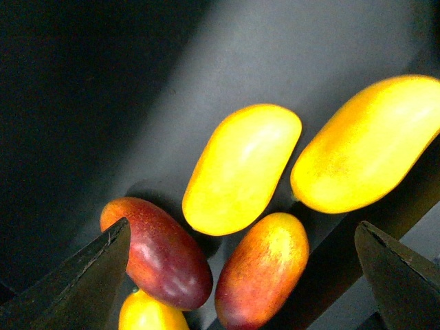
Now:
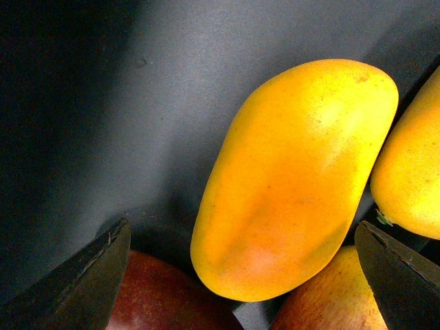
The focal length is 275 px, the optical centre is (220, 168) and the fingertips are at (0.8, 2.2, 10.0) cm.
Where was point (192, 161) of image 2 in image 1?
[192, 152]
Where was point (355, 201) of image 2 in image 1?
[271, 187]
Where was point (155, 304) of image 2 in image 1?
[156, 228]
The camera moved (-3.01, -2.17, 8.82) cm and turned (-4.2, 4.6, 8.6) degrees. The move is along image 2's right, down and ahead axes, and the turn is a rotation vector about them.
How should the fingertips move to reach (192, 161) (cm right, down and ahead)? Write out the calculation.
Match in image 1: (192, 152)
Lens distortion: small
Corrected for the turn = (192, 152) rotated by (4.2, -4.6, -8.6) degrees = (166, 138)
Disparity in x = 166 - 192 = -26 px
Pixels from centre = 166 - 220 = -54 px
Depth = (focal length * move right - pixels from centre * move ahead) / disparity = (275 * (-3.01) - (-54) * 8.82) / (-26) = (-827.75 - (-476.28)) / (-26) = -351.47 / (-26) = 13.5 cm
Right of the camera = (x - centre x) * depth / focal length = (192 - 220) * 13.5 / 275 = -1.4 cm
Down from the camera = (y - centre y) * depth / focal length = (161 - 168) * 13.5 / 275 = -0.3 cm
From the fingertips = (right, down, depth) - fingertips = (-1.4, -0.3, 13.5) - (0.8, 2.2, 10.0) = (-2.2, -2.5, 3.5) cm
Between the fingers? no
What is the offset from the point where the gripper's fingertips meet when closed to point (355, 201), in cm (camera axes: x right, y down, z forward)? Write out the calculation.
Match in image 1: (271, 187)
Lens distortion: small
Corrected for the turn = (271, 187) rotated by (4.2, -4.6, -8.6) degrees = (249, 161)
Disparity in x = 249 - 355 = -106 px
Pixels from centre = 249 - 220 = 29 px
Depth = (focal length * move right - pixels from centre * move ahead) / disparity = (275 * (-3.01) - 29 * 8.82) / (-106) = (-827.75 - 255.78) / (-106) = -1083.53 / (-106) = 10.2 cm
Right of the camera = (x - centre x) * depth / focal length = (355 - 220) * 10.2 / 275 = 5.0 cm
Down from the camera = (y - centre y) * depth / focal length = (201 - 168) * 10.2 / 275 = 1.2 cm
From the fingertips = (right, down, depth) - fingertips = (5.0, 1.2, 10.2) - (0.8, 2.2, 10.0) = (4.2, -1.0, 0.2) cm
Between the fingers? maybe
